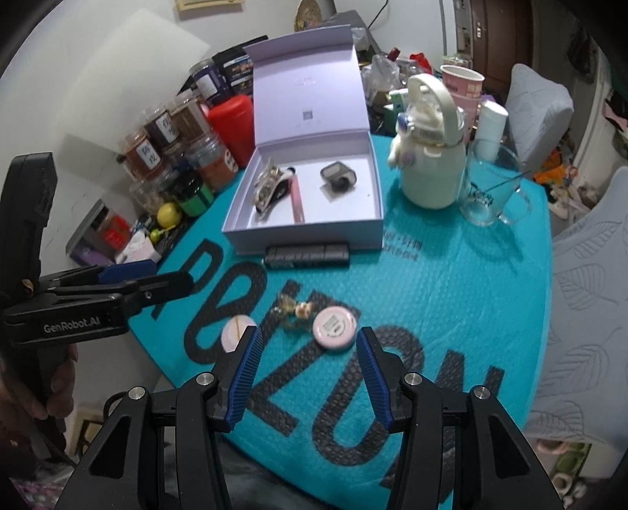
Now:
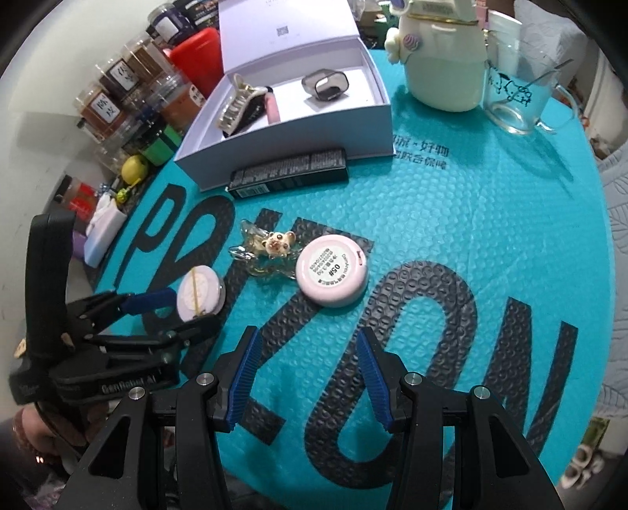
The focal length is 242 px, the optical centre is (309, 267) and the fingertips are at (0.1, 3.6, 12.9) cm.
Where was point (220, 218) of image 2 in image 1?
[255, 281]
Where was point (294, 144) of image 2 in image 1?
[314, 237]
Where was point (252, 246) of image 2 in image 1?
[283, 307]
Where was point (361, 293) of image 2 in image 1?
[352, 343]
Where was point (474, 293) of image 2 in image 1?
[423, 346]
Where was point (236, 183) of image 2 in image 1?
[271, 258]
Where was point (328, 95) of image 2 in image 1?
[339, 184]
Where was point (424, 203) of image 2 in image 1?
[397, 286]
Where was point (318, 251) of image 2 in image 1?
[328, 316]
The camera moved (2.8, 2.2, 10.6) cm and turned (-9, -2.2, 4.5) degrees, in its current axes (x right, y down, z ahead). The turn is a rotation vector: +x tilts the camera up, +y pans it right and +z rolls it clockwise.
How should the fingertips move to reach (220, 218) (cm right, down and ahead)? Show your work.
Match in image 1: (255, 281)
Lens distortion: too large to triangulate
Depth ≈ 23.5 cm
Right of the camera ≈ -9.2 cm
Down from the camera ≈ -5.1 cm
From the fingertips = (right, down, depth) − fingertips = (-9.2, -5.1, 23.5) − (0.1, 3.6, 12.9) = (-9.3, -8.7, 10.6) cm
Between the fingers? no
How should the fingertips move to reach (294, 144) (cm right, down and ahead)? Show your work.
Match in image 1: (314, 237)
Lens distortion: too large to triangulate
Depth ≈ 19.8 cm
Right of the camera ≈ -1.3 cm
Down from the camera ≈ -11.1 cm
From the fingertips = (right, down, depth) − fingertips = (-1.3, -11.1, 19.8) − (0.1, 3.6, 12.9) = (-1.4, -14.7, 6.9) cm
Between the fingers? no
